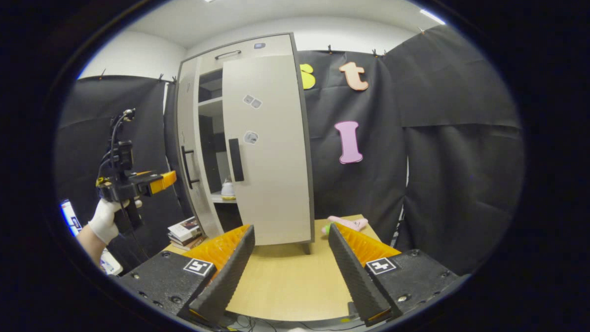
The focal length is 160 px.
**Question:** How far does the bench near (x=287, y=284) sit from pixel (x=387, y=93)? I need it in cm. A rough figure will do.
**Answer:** 139 centimeters

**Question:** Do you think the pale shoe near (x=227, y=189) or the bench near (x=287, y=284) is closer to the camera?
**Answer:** the bench

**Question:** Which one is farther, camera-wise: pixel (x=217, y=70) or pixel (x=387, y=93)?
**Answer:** pixel (x=387, y=93)

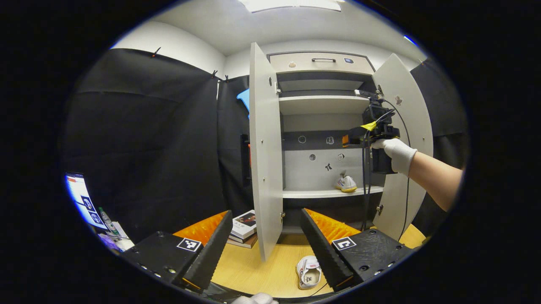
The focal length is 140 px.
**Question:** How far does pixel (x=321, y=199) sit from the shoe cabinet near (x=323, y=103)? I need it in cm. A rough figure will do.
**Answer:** 57 centimeters

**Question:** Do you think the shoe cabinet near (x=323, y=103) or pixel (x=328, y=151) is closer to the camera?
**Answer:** the shoe cabinet near (x=323, y=103)

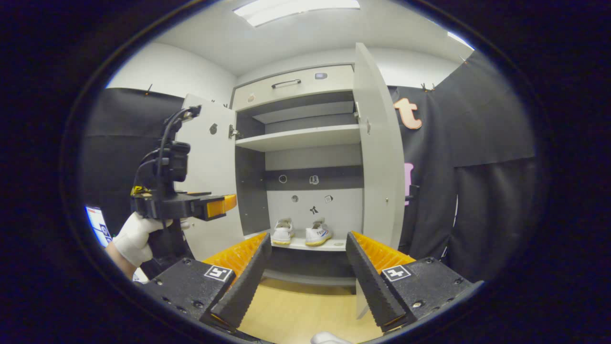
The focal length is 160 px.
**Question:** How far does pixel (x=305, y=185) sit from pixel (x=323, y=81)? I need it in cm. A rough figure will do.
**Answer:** 54 centimeters

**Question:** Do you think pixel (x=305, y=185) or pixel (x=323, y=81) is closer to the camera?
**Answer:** pixel (x=323, y=81)

